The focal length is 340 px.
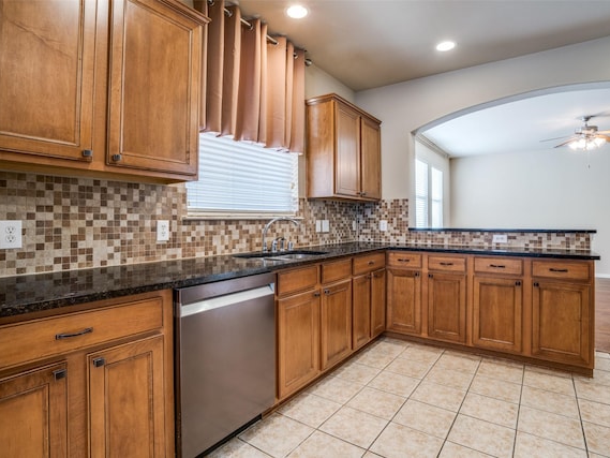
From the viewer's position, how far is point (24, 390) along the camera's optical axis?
106cm

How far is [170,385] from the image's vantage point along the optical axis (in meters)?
1.46

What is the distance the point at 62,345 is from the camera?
45.0 inches

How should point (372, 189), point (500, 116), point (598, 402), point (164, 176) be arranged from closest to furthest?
point (164, 176), point (598, 402), point (372, 189), point (500, 116)

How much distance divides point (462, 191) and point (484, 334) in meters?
5.90

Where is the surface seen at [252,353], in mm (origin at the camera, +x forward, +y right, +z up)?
(1813, -280, -664)

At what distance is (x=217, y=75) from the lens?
218 cm

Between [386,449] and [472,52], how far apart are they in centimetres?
322

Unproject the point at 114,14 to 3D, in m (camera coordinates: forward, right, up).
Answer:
(1.48, -0.83, 0.93)

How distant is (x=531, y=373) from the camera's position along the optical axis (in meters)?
2.61

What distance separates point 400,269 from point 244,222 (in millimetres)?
1601

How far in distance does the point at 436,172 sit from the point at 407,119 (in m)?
3.83

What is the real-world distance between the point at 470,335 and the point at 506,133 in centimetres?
448

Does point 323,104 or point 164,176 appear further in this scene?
point 323,104

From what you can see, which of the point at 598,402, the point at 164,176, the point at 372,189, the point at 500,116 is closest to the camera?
the point at 164,176

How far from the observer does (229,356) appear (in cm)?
169

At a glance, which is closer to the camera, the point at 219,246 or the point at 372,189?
the point at 219,246

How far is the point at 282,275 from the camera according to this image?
2.03 meters

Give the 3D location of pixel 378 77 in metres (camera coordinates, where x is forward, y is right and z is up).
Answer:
(3.65, 0.79, 1.62)

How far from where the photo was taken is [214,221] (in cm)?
237

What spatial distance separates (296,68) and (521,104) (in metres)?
3.28

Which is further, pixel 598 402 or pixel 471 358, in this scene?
pixel 471 358

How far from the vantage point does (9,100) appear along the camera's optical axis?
3.97ft
